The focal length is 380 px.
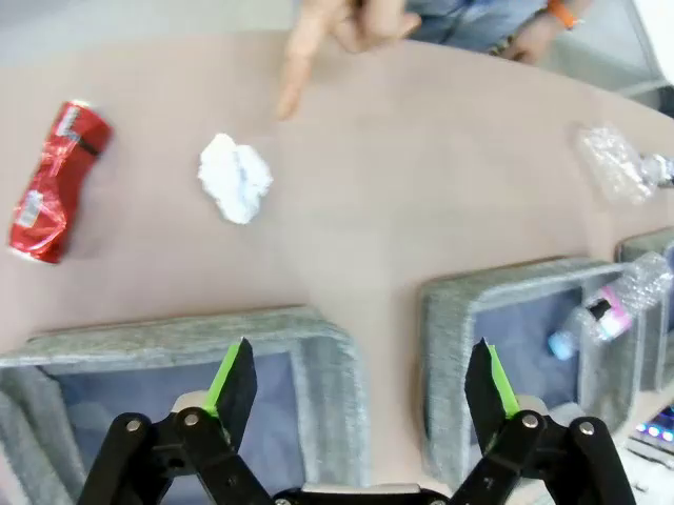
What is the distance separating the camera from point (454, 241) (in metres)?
0.37

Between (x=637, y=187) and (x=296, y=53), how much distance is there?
559mm

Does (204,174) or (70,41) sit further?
(70,41)

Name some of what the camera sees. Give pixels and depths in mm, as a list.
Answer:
- red can (48, 180): 219 mm

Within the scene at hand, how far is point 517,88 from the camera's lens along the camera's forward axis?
40.0 centimetres

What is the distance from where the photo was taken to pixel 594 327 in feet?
1.15

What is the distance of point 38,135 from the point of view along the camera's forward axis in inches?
9.99

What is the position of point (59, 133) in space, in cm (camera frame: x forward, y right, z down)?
(21.8, -20.8, -9.2)

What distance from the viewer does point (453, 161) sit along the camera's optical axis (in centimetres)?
37.0

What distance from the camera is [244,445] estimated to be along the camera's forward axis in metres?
0.31

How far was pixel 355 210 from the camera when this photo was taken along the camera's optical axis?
1.115 ft

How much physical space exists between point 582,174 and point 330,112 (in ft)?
1.15

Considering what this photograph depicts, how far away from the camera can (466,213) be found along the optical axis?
374 millimetres

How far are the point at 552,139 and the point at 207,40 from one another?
409mm

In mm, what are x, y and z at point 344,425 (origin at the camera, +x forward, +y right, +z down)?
(275, 3, 129)

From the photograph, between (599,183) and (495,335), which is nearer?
(495,335)

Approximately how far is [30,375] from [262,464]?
0.733ft

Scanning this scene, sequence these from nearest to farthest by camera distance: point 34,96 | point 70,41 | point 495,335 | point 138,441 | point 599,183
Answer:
1. point 138,441
2. point 34,96
3. point 495,335
4. point 599,183
5. point 70,41
